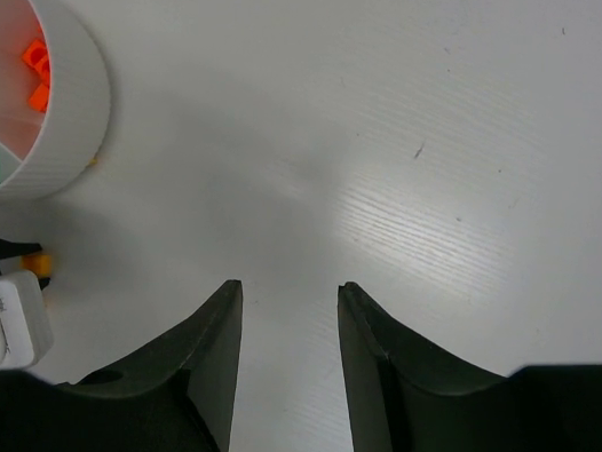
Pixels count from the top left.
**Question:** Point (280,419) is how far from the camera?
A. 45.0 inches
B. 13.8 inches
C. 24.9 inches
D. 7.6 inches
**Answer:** B

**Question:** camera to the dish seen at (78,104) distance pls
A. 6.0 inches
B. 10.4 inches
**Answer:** B

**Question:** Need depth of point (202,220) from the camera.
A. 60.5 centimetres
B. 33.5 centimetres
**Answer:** B

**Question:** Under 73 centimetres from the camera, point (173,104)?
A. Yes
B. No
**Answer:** A

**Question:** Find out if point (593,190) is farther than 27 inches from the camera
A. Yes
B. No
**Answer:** B

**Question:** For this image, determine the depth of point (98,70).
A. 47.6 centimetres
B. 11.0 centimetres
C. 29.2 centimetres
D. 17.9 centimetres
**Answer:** C

